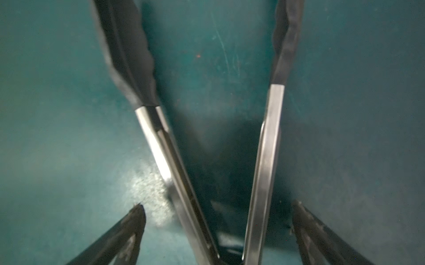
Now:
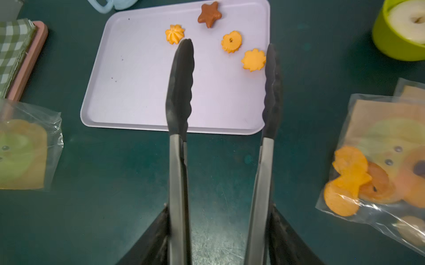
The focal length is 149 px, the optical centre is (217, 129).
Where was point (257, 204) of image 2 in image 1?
moved
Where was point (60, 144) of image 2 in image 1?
out of view
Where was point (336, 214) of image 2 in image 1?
out of view
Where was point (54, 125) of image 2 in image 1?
out of view
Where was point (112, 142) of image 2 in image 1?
out of view
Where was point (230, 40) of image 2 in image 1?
out of view
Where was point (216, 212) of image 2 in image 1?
[198, 76]
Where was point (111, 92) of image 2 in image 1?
out of view
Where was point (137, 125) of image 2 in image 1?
out of view
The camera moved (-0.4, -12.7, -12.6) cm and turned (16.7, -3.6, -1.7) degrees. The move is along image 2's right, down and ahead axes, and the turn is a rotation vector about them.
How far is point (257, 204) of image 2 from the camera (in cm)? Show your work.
In image 1: it moved, so can't triangulate
Estimated depth ≈ 8.0 cm
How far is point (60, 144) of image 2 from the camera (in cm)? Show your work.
In image 1: out of view, so can't triangulate
Estimated depth ≈ 32.7 cm
